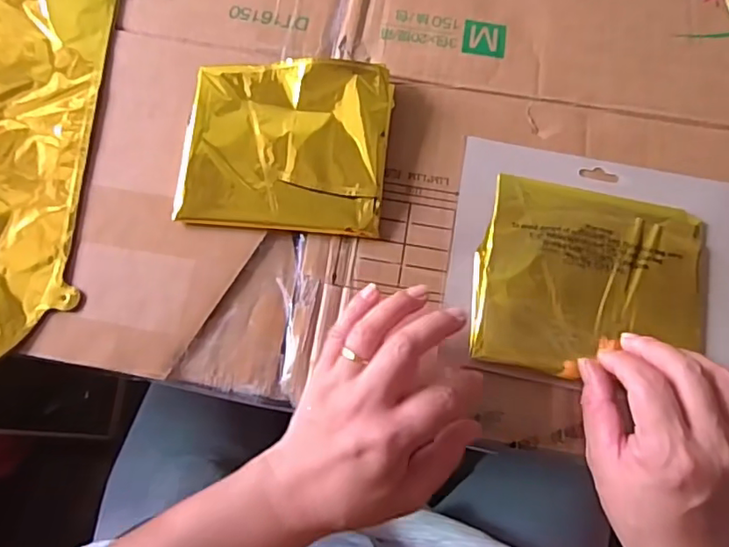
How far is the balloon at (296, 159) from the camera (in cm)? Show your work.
Opposite edges: (182, 149), (386, 148)
Physical size ≈ 14.3 cm
Size in the image = √((386 − 182)² + (149 − 148)²) = 204 px
Focal length ≈ 570 px
Depth = focal length × physical size ÷ size in the image = 570 × 14.3 ÷ 204 = 40.0 cm
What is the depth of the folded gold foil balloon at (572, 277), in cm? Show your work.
Opposite edges: (471, 281), (706, 281)
Physical size ≈ 15.6 cm
Size in the image = 706 − 471 = 235 px
Depth = focal length × physical size ÷ size in the image = 570 × 15.6 ÷ 235 = 37.8 cm
